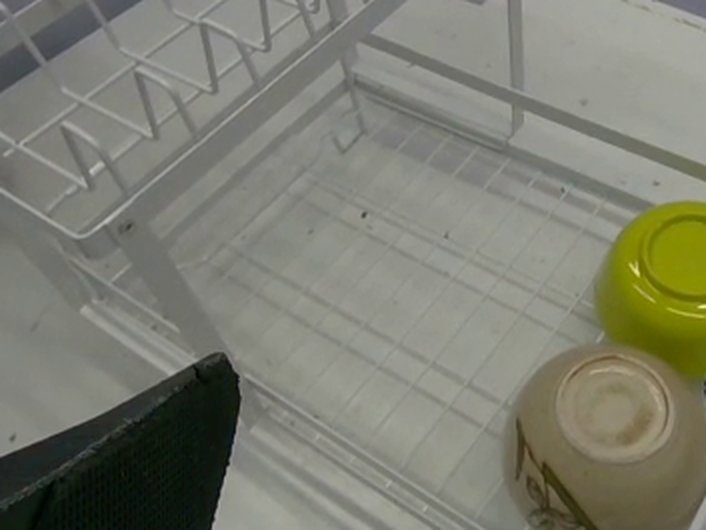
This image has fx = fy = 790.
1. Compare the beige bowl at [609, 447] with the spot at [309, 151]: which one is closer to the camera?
beige bowl at [609, 447]
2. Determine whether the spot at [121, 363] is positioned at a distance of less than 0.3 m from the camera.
No.
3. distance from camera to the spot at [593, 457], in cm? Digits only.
36.2
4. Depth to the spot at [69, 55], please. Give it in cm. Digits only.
81.7
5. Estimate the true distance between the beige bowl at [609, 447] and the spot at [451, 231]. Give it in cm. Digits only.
26.2
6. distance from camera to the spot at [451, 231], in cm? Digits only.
59.4
